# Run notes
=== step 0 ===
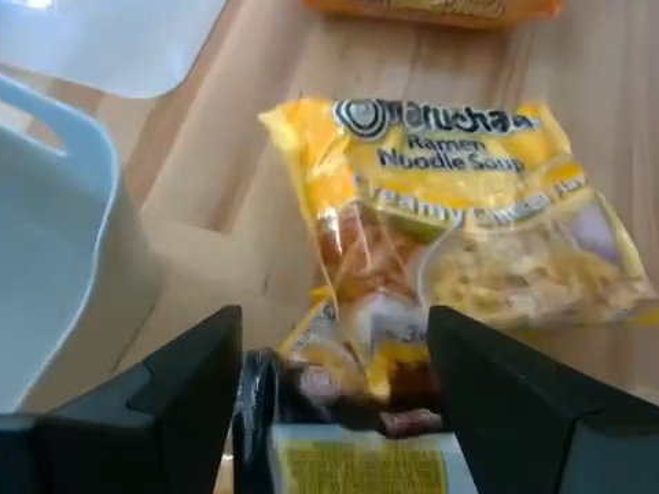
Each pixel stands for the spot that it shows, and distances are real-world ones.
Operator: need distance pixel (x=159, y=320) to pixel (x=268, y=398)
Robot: 88 mm.
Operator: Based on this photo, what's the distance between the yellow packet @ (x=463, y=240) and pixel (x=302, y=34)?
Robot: 159 mm.
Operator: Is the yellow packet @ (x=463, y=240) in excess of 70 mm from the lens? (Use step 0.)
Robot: Yes.
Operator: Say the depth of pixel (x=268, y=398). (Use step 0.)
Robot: 110 mm.
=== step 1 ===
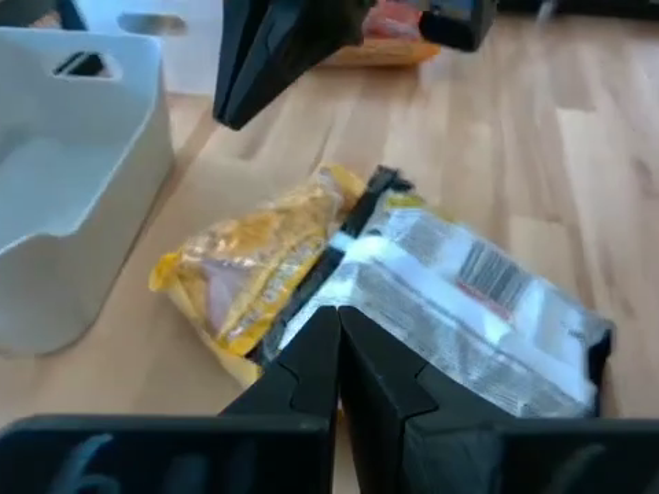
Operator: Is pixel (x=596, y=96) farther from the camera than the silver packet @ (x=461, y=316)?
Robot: Yes.
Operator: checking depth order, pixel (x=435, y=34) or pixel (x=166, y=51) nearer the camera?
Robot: Pixel (x=435, y=34).
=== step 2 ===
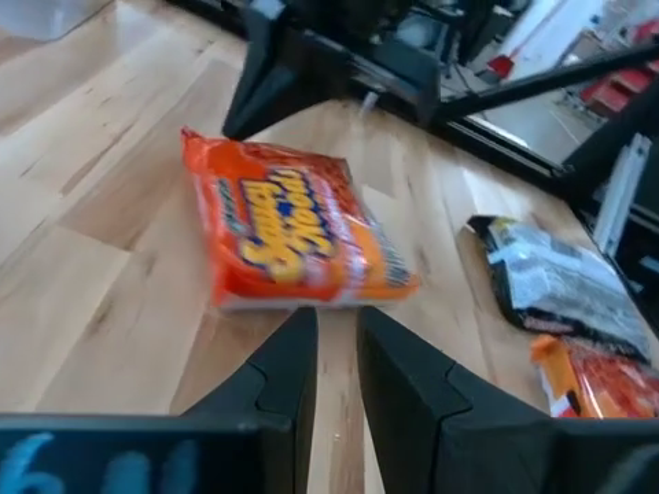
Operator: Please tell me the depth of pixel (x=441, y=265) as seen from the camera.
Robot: 345 mm.
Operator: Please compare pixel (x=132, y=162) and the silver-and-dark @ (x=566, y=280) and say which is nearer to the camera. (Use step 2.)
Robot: Pixel (x=132, y=162).
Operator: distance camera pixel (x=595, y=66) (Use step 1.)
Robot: 436 mm.
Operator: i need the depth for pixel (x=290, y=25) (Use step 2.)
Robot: 266 mm.
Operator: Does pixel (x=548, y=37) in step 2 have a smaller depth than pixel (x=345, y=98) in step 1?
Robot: No.
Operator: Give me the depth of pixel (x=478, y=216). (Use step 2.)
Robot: 409 mm.
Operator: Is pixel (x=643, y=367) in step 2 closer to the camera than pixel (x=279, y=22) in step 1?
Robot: No.
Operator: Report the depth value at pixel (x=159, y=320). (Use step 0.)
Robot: 179 mm.
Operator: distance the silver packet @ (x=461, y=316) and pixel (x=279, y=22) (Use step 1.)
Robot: 151 mm.
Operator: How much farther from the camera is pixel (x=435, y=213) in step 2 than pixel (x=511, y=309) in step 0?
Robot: 259 mm.
